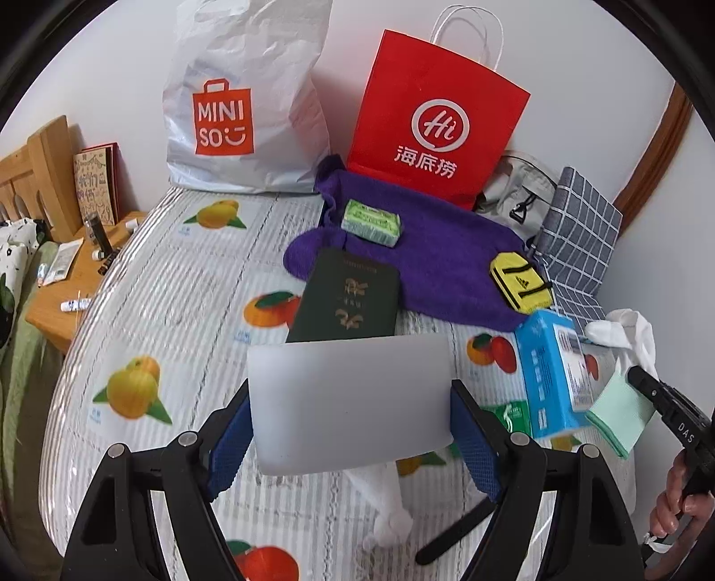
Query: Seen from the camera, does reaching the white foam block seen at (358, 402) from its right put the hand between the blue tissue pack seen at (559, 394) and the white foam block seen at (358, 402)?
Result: yes
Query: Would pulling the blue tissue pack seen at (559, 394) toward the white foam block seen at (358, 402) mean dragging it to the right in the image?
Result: no
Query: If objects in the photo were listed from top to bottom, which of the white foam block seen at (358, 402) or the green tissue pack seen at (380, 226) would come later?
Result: the white foam block
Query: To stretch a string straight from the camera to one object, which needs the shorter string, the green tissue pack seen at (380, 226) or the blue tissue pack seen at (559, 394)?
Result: the blue tissue pack
